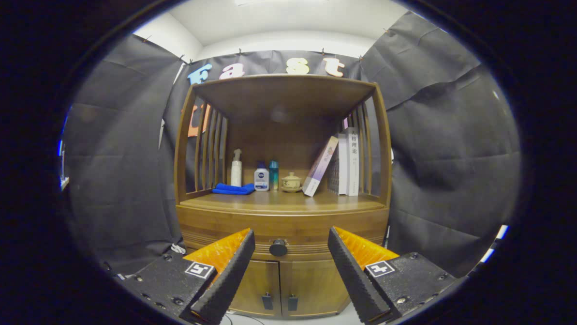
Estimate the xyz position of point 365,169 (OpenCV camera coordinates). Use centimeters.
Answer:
(25.8, 2.6, 47.9)

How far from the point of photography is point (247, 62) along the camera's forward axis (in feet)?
3.943

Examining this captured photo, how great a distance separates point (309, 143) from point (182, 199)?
55.5cm

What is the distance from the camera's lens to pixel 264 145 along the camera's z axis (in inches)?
26.87

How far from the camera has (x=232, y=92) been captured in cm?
42.5

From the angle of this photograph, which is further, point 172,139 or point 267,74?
point 172,139

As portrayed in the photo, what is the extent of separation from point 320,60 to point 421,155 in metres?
1.350

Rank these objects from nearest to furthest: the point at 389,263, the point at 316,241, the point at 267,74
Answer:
1. the point at 389,263
2. the point at 316,241
3. the point at 267,74

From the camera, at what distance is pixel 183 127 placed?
336 millimetres

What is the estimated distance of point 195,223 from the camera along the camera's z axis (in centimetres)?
30.4

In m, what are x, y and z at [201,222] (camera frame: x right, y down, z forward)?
(-0.210, 0.161, 0.305)

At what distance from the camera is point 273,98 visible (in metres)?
0.490

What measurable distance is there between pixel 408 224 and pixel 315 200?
71.5 cm

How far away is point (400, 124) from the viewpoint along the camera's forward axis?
785mm

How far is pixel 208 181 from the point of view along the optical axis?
0.511 meters

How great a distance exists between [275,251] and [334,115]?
0.614 meters

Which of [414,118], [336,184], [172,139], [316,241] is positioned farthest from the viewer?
[172,139]

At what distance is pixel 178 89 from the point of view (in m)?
1.037

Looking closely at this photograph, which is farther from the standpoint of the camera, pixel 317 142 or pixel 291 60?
pixel 291 60

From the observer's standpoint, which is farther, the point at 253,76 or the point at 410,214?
the point at 410,214

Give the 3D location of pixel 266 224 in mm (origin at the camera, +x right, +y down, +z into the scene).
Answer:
(-48, 151, 308)

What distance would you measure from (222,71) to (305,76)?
132.4 cm

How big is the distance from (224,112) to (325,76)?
432 millimetres
